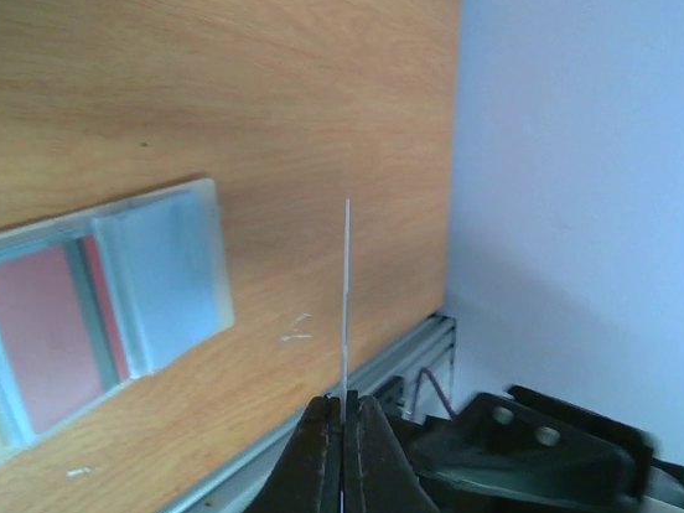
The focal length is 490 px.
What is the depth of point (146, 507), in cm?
30.3
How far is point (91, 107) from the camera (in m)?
0.242
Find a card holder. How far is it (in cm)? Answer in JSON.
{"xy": [68, 307], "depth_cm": 23.7}
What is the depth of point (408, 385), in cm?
64.2
